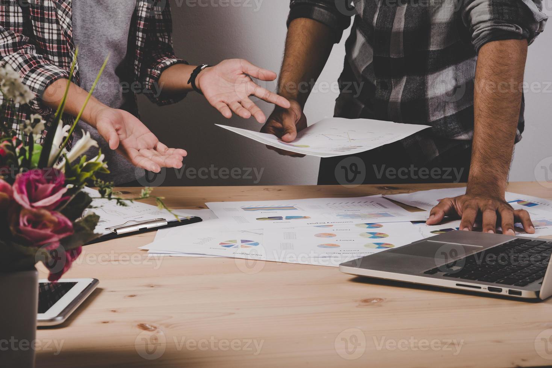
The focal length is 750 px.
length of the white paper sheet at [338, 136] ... 13 in
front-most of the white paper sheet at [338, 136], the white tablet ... the white tablet
